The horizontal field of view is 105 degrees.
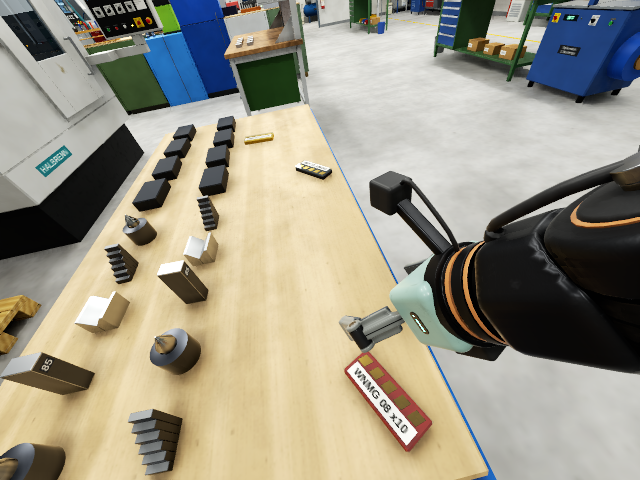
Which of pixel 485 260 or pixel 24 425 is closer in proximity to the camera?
pixel 485 260

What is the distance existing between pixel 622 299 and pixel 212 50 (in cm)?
612.5

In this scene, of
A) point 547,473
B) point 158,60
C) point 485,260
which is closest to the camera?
point 485,260

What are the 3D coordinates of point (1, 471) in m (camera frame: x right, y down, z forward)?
(-0.319, 0.232, 0.247)

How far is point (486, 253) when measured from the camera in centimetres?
12.7

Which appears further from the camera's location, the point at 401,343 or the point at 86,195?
the point at 86,195

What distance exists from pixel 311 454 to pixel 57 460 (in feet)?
0.96

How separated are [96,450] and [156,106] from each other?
643.0 cm

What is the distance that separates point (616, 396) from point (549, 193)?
5.249ft

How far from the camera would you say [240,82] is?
254.7 centimetres

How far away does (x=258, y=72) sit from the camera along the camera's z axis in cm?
257.0

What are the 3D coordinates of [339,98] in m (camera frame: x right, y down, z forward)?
(0.321, -2.327, 4.060)

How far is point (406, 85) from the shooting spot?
4060mm

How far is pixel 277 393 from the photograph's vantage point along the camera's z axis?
310 mm

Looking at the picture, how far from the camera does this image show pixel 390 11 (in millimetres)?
10898

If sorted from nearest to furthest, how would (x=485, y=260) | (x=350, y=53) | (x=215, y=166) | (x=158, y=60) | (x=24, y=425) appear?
1. (x=485, y=260)
2. (x=24, y=425)
3. (x=215, y=166)
4. (x=158, y=60)
5. (x=350, y=53)

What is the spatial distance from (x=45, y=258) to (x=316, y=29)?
12.97 m

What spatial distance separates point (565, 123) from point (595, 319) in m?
3.69

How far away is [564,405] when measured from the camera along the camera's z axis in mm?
1020

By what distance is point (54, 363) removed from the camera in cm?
31.1

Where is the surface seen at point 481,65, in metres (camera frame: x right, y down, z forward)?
(2.786, -3.010, 4.258)

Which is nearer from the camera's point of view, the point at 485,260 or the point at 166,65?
the point at 485,260

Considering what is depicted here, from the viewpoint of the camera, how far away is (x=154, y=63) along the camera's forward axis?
459.6 centimetres
